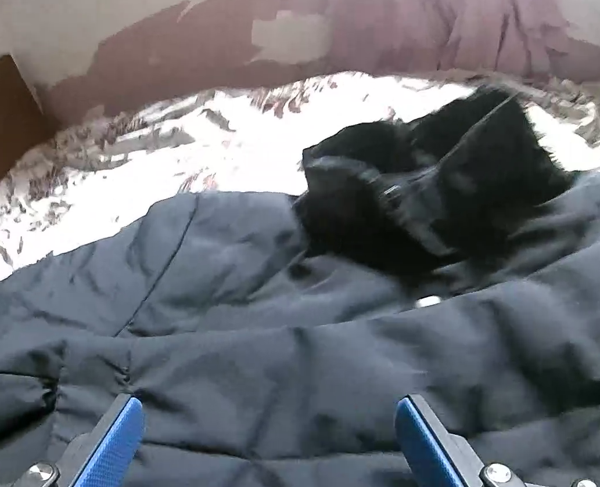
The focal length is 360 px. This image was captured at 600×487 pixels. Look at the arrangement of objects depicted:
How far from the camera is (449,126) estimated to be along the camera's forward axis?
0.28 meters

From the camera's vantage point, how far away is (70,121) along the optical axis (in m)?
1.11

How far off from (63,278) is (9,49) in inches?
52.73

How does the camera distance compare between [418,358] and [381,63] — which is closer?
[418,358]

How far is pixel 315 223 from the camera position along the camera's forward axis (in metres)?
0.30

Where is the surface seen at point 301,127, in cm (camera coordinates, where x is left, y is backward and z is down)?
(-0.6, -63.7, -21.3)

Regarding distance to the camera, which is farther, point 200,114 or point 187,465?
point 200,114

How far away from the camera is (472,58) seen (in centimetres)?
77.7

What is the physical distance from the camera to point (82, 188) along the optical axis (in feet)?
2.36

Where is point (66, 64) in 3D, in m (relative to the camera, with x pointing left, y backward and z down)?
(0.794, -0.966, -0.688)

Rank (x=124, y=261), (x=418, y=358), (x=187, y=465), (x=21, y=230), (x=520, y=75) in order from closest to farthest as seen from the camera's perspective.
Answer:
1. (x=187, y=465)
2. (x=418, y=358)
3. (x=124, y=261)
4. (x=21, y=230)
5. (x=520, y=75)

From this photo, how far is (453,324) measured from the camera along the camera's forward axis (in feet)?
0.60

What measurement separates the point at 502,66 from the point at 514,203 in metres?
0.79

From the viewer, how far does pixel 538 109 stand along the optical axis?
0.51 metres

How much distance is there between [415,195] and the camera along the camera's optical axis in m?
0.28

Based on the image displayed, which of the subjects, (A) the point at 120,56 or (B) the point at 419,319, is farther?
(A) the point at 120,56

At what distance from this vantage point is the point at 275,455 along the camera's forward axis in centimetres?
15.5

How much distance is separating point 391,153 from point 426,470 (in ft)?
0.89

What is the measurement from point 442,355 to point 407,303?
2.74 inches

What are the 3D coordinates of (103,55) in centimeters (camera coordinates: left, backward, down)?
(62.6, -95.7, -67.0)

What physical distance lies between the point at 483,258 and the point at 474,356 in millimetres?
95

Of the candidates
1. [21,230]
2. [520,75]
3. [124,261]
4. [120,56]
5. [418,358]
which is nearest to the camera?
[418,358]

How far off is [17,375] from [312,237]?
0.24m
